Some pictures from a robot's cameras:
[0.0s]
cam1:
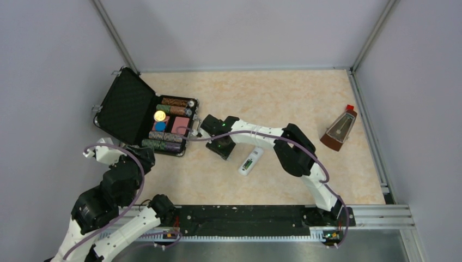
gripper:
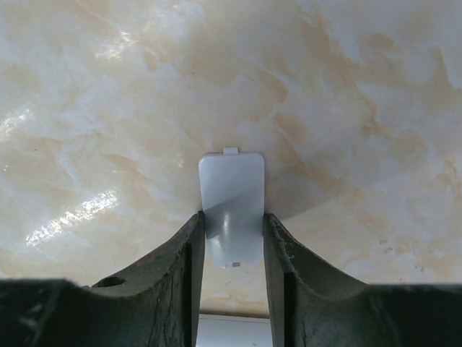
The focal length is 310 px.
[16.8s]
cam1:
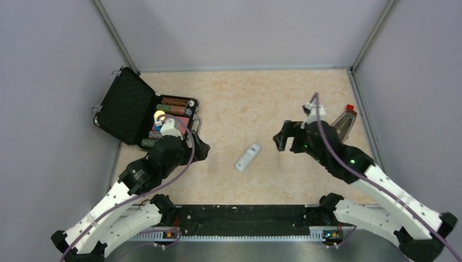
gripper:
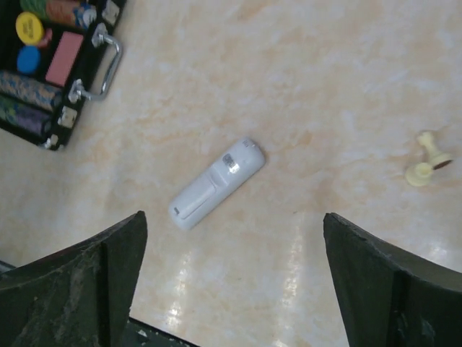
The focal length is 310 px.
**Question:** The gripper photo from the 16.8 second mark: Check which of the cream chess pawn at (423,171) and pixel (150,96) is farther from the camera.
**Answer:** Pixel (150,96).

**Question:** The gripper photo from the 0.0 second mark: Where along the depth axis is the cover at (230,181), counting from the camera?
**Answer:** 13.5 cm.

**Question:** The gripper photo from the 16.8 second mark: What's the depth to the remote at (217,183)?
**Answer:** 38.9 cm.

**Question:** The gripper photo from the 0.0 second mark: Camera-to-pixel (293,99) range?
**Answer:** 11.6 cm.

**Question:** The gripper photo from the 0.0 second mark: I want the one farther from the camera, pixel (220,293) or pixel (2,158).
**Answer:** Pixel (220,293).

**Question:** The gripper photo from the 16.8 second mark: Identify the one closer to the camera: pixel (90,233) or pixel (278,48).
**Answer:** Pixel (278,48).

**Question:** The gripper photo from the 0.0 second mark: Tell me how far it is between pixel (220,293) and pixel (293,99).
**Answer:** 12.1 cm.

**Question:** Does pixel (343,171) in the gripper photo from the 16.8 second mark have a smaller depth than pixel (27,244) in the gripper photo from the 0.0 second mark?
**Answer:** No.

